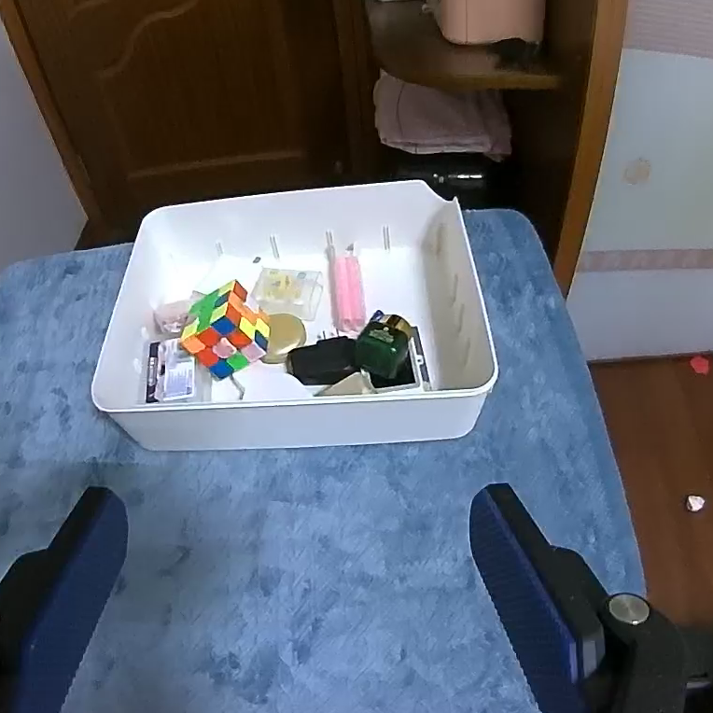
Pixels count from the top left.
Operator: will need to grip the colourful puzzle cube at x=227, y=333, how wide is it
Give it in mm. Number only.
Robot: 67
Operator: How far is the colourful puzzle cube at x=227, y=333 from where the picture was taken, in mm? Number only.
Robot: 472
